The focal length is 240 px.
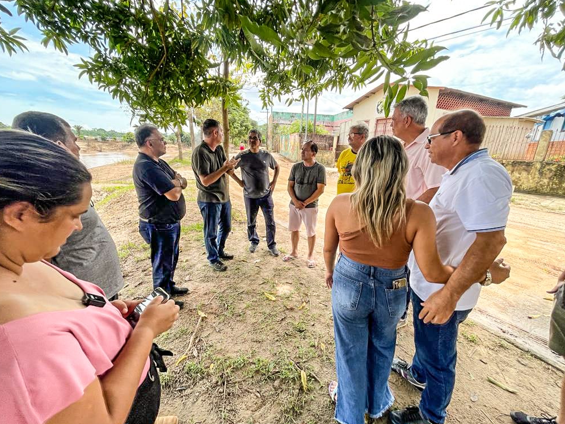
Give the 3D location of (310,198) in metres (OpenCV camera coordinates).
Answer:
(0.48, -0.23, 4.06)

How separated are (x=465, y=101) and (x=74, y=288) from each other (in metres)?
21.0

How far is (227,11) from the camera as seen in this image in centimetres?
107

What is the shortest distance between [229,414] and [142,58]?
2738 mm

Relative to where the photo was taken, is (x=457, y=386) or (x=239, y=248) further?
(x=239, y=248)

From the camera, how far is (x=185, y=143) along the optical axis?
163 feet

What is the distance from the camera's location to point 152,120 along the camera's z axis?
2.11 m

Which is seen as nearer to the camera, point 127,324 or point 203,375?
point 127,324

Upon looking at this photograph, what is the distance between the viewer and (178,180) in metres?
2.86

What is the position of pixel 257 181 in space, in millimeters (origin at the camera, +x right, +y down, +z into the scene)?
(-446, -550, 4288)

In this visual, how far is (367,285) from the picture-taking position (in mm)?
1470

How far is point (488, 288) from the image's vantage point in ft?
12.2

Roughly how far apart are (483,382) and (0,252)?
3.34 metres

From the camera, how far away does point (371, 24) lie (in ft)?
2.52

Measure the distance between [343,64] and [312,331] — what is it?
262 cm

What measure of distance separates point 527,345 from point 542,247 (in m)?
4.13

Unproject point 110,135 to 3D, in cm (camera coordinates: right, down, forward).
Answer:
(-4035, -1777, 5573)

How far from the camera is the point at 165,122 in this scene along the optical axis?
2.20 m

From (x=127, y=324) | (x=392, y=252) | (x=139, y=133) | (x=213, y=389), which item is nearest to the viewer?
(x=127, y=324)

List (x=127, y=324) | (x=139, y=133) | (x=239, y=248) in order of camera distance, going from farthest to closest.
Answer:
(x=239, y=248)
(x=139, y=133)
(x=127, y=324)

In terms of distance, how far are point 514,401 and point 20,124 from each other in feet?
14.3

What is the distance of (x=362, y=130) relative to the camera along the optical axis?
135 inches
